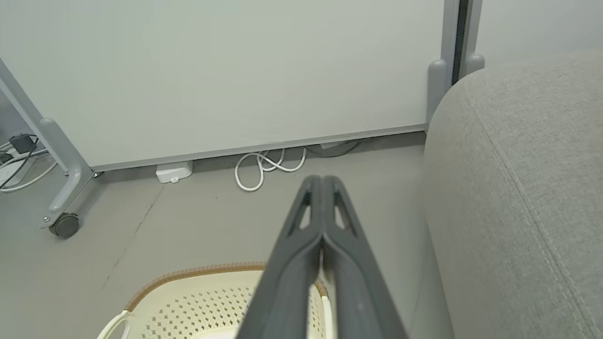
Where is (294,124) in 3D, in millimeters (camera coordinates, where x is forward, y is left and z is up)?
(821, 18, 113)

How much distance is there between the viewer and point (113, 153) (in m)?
0.91

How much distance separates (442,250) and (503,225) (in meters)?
0.16

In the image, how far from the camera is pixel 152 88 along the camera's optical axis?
78.0cm

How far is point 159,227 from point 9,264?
0.38 m

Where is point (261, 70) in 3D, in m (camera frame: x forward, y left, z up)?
(0.735, 0.088, 0.220)

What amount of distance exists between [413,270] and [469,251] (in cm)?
30.2

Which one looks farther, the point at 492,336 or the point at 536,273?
the point at 492,336

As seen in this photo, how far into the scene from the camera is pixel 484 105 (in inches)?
14.54

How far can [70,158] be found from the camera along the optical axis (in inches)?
36.06

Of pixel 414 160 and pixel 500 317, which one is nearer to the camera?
pixel 500 317

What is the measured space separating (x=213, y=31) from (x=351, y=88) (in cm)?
31.7

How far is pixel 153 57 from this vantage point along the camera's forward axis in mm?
730

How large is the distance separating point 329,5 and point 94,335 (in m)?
0.77

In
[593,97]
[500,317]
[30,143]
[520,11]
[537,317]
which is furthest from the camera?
[30,143]

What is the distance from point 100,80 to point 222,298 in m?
0.58

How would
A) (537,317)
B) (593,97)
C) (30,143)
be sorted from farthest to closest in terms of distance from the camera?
(30,143), (593,97), (537,317)

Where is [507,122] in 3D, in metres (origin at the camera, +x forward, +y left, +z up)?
(0.329, -0.216, 0.050)

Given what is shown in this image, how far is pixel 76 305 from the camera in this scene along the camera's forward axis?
0.69 metres

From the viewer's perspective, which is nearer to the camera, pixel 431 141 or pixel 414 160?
pixel 431 141

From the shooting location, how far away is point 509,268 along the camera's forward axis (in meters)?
0.25

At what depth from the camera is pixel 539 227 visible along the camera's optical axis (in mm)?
239

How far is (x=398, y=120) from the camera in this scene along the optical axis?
80.0cm
